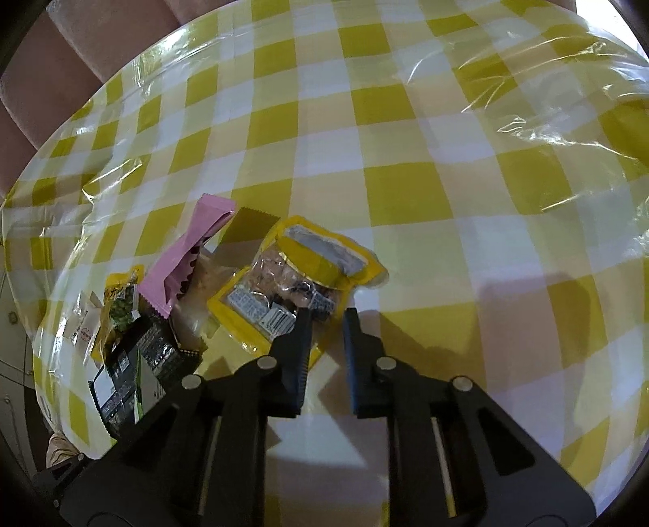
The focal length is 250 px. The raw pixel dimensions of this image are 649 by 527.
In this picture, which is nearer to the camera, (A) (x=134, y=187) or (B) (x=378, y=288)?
(B) (x=378, y=288)

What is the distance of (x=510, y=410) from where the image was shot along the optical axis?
8.9 centimetres

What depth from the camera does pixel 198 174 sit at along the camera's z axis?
0.761ft

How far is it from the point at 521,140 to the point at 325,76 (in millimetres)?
216

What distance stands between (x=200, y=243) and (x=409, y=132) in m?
0.190

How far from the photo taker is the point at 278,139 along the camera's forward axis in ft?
0.735

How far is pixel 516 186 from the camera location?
0.486 ft

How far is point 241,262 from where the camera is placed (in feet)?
0.553

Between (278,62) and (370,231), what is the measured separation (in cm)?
25.6

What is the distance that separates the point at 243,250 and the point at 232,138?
149 millimetres

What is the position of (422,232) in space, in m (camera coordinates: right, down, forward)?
(0.061, -0.015, 0.153)

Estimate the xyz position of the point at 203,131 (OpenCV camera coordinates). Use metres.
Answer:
(-0.155, -0.154, 0.255)

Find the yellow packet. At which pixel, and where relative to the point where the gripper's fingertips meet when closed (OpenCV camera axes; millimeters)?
[300, 276], offset (-15, -26, 1)

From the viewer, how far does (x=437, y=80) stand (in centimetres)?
19.4

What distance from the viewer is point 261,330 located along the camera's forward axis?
122 mm

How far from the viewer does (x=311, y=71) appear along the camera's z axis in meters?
0.236

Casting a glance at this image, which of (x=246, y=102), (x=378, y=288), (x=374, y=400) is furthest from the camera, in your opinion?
(x=246, y=102)

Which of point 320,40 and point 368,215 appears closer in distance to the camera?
point 368,215
